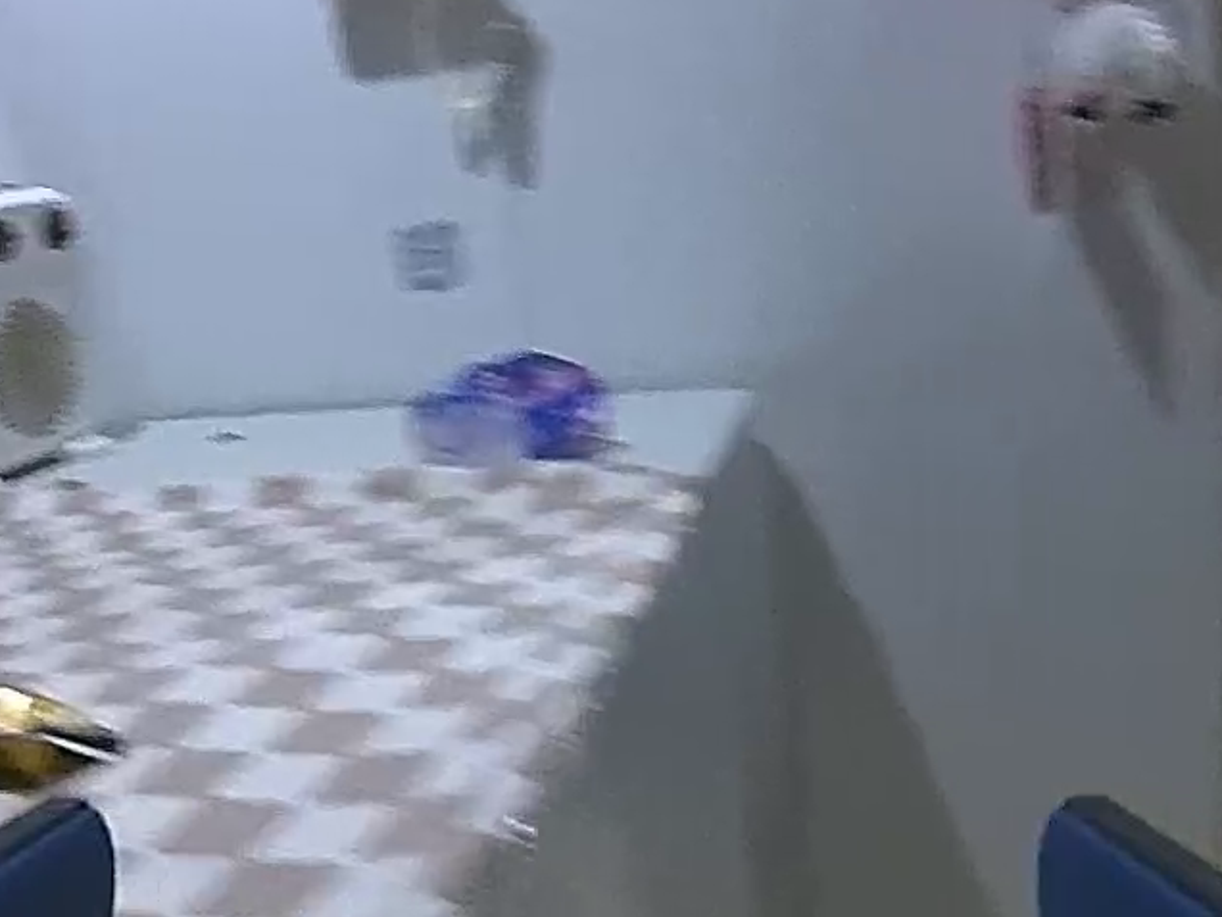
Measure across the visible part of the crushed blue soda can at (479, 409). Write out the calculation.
True size ≈ 13.8 cm
Endpoints: (409, 414), (608, 402)
Apparent size = √((608 - 409)² + (414 - 402)²) = 199 px
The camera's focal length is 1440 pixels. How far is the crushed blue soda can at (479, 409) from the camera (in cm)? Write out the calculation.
Depth = focal length × true size / apparent size = 1440 × 13.8 / 199 = 99.9 cm
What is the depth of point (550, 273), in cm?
119.3
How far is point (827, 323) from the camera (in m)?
1.149
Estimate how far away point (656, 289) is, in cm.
117.5
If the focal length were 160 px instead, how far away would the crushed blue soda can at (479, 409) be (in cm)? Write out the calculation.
Depth = focal length × true size / apparent size = 160 × 13.8 / 199 = 11.1 cm
